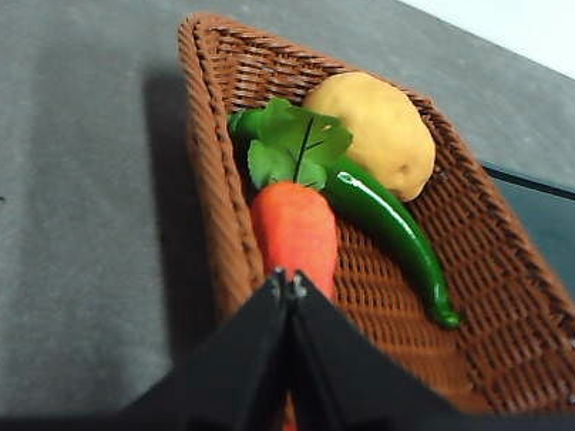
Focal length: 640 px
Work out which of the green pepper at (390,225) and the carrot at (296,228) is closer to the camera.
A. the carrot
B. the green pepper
A
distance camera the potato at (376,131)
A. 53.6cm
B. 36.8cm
B
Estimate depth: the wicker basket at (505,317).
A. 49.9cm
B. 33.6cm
B
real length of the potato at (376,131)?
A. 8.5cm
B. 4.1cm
A
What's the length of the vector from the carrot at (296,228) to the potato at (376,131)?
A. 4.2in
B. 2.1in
A
